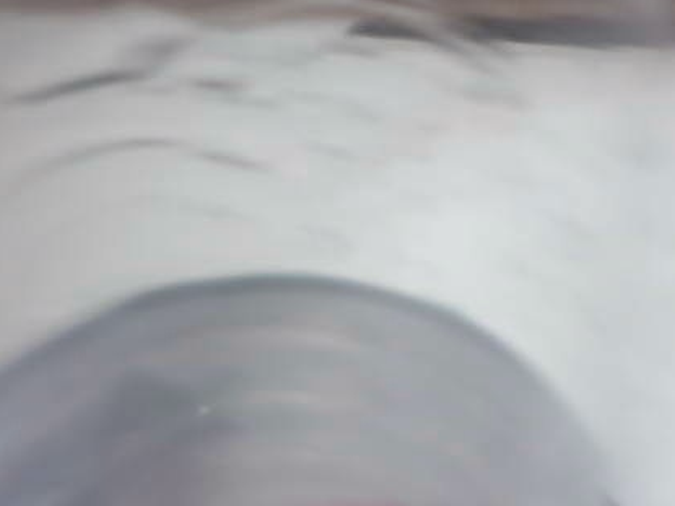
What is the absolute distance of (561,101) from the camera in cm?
38.3

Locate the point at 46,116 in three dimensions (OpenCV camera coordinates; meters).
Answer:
(-0.193, -0.092, 0.509)

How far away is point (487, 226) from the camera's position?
0.30m

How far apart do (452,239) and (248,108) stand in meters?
0.20

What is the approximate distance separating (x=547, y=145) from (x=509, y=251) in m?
0.09

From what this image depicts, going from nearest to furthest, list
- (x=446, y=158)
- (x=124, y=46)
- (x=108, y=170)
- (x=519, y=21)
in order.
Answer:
1. (x=446, y=158)
2. (x=108, y=170)
3. (x=519, y=21)
4. (x=124, y=46)

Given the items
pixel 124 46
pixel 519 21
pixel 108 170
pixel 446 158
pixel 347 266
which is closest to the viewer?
pixel 347 266

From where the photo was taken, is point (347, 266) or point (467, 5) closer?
point (347, 266)

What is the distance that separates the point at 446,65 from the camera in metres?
0.45

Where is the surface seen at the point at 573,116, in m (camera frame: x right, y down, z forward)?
(0.120, -0.070, 0.367)

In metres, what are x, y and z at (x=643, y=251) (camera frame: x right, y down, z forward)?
(0.114, 0.000, 0.268)

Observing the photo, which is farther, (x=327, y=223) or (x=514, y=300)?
(x=327, y=223)

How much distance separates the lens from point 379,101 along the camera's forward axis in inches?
16.59

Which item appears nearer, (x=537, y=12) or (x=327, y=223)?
(x=327, y=223)

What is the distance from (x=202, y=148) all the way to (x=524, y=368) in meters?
0.25

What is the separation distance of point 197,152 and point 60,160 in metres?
0.09

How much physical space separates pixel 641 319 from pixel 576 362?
2.9 cm

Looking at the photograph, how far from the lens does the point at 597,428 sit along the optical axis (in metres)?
0.21

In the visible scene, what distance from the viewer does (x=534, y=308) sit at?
10.03 inches

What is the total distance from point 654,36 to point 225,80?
27.7 cm

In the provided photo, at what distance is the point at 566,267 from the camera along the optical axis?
0.27 metres

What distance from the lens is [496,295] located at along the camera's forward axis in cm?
26.5

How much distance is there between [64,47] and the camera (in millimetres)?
638
